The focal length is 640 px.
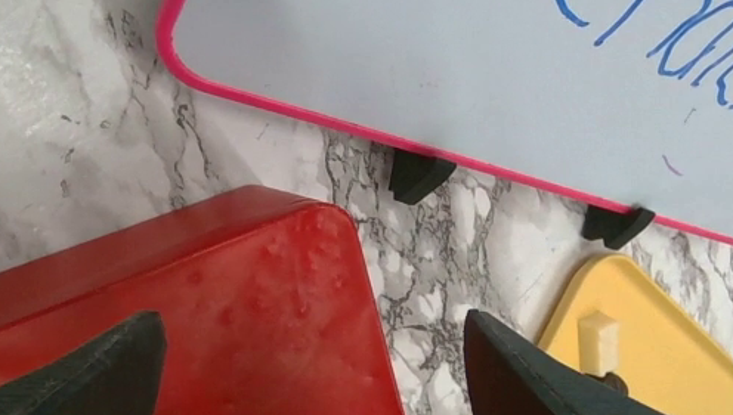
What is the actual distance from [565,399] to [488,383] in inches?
1.20

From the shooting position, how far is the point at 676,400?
1.554ft

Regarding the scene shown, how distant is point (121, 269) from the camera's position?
0.196 m

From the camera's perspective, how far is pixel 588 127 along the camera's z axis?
0.299 metres

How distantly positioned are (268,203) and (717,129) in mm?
226

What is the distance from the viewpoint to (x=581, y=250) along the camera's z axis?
1.307 feet

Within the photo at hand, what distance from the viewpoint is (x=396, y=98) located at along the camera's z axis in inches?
10.21

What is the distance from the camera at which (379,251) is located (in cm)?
31.6

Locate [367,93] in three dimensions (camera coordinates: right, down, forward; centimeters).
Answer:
(0.0, -4.4, 25.4)

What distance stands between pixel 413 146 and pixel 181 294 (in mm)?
130

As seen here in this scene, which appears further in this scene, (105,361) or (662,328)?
(662,328)

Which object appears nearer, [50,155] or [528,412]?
[528,412]

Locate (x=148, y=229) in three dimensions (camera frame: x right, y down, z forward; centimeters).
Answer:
(-8.1, 0.8, 23.5)

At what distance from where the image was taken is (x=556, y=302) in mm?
393

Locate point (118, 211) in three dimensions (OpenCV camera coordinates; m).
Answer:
(-0.097, 0.002, 0.246)

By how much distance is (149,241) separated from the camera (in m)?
0.219

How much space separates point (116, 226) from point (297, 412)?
0.101 meters

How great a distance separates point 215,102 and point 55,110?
0.200 ft

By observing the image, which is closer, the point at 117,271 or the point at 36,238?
the point at 117,271

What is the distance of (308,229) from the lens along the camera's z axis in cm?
21.7

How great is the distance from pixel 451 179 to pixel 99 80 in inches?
6.96

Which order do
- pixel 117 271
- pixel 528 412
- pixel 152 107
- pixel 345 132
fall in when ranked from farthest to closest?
pixel 345 132, pixel 152 107, pixel 117 271, pixel 528 412

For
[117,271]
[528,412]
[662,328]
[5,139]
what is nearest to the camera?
[528,412]
